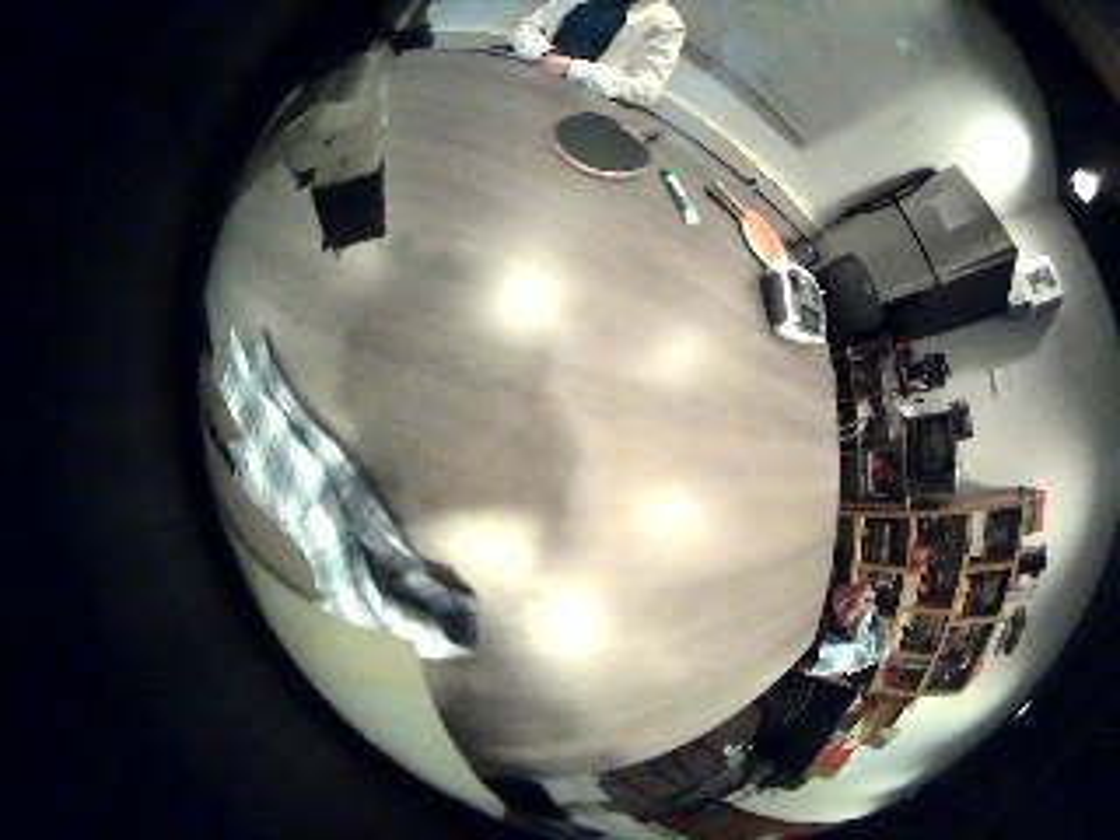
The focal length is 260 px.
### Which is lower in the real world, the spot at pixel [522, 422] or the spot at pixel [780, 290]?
the spot at pixel [522, 422]

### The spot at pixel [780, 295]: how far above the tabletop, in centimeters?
3.8 cm

